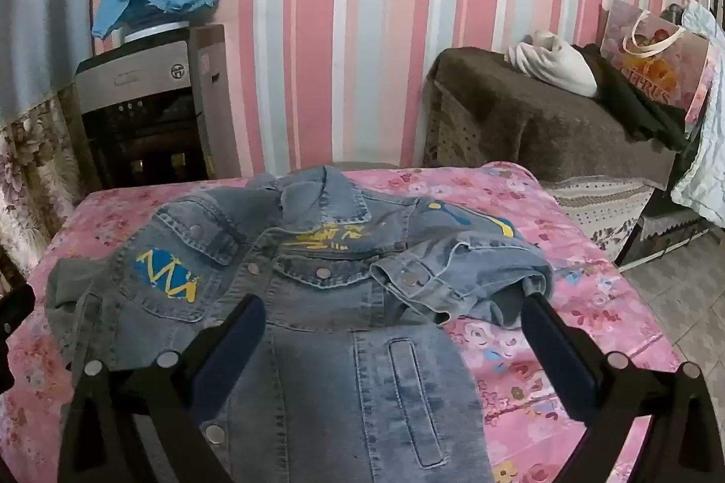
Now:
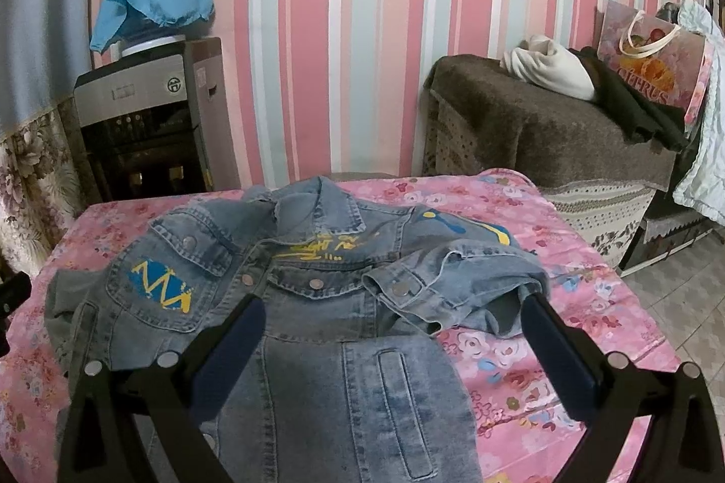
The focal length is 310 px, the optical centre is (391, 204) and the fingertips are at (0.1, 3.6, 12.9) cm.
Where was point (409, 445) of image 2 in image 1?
[420, 433]
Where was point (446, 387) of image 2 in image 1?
[456, 376]
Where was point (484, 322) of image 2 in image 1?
[489, 313]
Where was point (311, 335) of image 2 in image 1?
[322, 324]
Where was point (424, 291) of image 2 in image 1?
[432, 281]
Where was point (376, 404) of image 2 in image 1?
[387, 393]
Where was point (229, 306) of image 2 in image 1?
[237, 295]
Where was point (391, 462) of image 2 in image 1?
[404, 450]
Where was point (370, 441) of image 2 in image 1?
[382, 430]
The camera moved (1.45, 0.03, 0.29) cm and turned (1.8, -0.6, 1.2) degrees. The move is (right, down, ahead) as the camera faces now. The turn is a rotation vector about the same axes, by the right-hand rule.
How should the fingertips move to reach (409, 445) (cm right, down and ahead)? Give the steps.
Same point in image 1: (420, 433)
Lens distortion: too large to triangulate
Depth by eye ≈ 17.8 cm
Right of the camera ≈ 1.3 cm
Down from the camera ≈ 17.9 cm
Offset = (right, down, depth) − fingertips = (1.3, 17.9, 17.8) − (0.1, 3.6, 12.9) = (1.2, 14.3, 4.9) cm
Is that point where the fingertips would close? no
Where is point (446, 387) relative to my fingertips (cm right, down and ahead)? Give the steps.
Same point in image 1: (456, 376)
Lens distortion: too large to triangulate
Depth by eye ≈ 22.1 cm
Right of the camera ≈ 4.5 cm
Down from the camera ≈ 15.1 cm
Offset = (right, down, depth) − fingertips = (4.5, 15.1, 22.1) − (0.1, 3.6, 12.9) = (4.4, 11.5, 9.2) cm
Is that point where the fingertips would close? no
